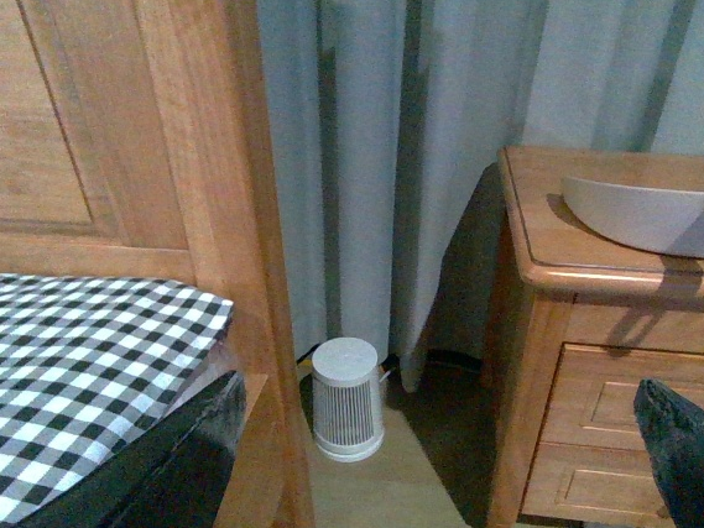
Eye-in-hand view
> How long is the small white ribbed cylinder near column 344, row 397?
A: 13.8 centimetres
B: 22.7 centimetres
C: 37.4 centimetres
B: 22.7 centimetres
> Let's figure out how wide the small white ribbed cylinder near column 344, row 397 is.
A: 8.3 centimetres
B: 5.5 centimetres
C: 18.5 centimetres
D: 12.4 centimetres
D: 12.4 centimetres
